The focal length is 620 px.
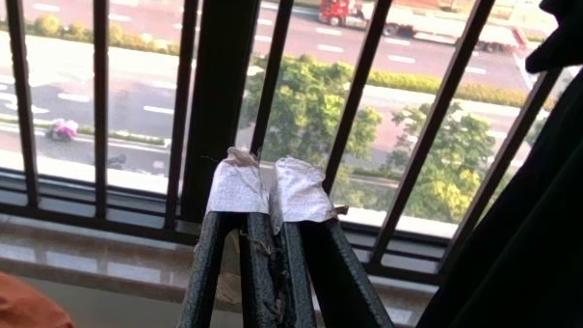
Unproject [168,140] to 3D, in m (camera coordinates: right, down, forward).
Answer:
(-0.217, -0.042, 1.089)

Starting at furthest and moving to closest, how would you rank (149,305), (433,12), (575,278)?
(149,305)
(433,12)
(575,278)

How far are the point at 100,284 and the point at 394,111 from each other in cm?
59.3

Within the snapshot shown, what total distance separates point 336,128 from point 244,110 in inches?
6.04

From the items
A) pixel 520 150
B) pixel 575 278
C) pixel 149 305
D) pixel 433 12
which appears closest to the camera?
pixel 575 278

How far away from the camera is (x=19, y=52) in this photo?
91.6 cm

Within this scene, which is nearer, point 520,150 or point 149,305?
point 520,150

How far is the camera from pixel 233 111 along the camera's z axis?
40.05 inches

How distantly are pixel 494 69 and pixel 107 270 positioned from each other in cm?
72.3

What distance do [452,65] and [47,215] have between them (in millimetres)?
737

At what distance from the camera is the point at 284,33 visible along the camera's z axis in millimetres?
894

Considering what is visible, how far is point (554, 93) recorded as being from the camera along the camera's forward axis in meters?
0.961

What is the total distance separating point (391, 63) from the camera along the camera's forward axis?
951mm

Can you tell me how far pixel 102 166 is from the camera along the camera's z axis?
1.048 meters

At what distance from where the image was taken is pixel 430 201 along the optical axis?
1.149 meters

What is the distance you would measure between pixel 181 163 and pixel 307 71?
281 millimetres

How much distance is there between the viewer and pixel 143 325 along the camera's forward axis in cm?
121.3

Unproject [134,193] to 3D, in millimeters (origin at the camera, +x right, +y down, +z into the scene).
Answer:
(-299, 55, 1171)

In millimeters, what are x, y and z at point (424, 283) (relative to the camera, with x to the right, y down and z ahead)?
(246, 223, 1199)

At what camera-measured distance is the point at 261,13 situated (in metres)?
0.922

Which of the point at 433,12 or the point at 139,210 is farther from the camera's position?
the point at 139,210

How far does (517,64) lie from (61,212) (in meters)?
0.795
